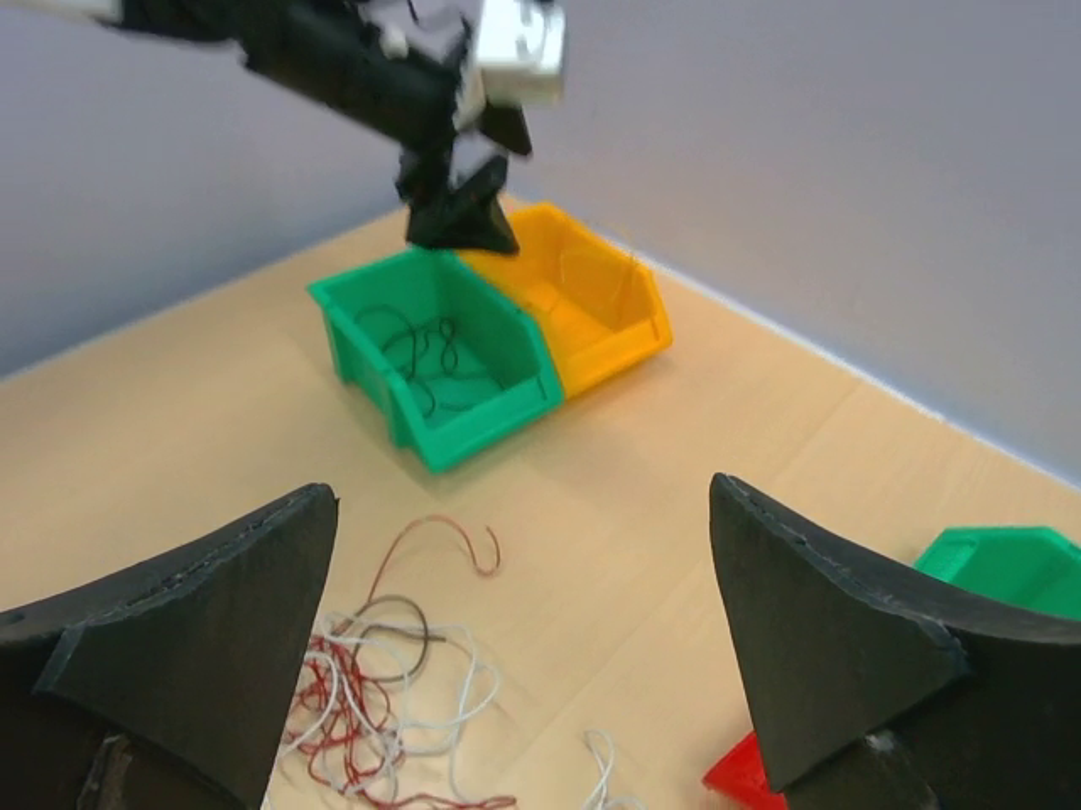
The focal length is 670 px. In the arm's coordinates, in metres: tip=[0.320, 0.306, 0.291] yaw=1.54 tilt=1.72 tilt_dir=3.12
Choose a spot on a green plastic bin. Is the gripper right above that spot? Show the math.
Green plastic bin: pixel (448, 358)
Going straight down, the gripper lands: below the picture
Gap right in the picture: about -0.068 m
Gap up in the picture: about 0.359 m
Picture right, in the arm's axes = (cos(yaw), sin(yaw)) = (cos(1.54), sin(1.54)) = (0.031, 1.000)
Picture up, in the arm's axes = (-sin(yaw), cos(yaw)) = (-1.000, 0.031)
Move = gap right * picture right + gap up * picture up = -0.068 * (0.031, 1.000) + 0.359 * (-1.000, 0.031) = (-0.361, -0.057) m
New position = tip + move = (0.320, 0.306) + (-0.361, -0.057) = (-0.041, 0.249) m
Distance to move = sqrt((-0.361)^2 + (-0.057)^2) = 0.365 m
Lined up (within 0.02 m)? 0.365 >= 0.02, so no
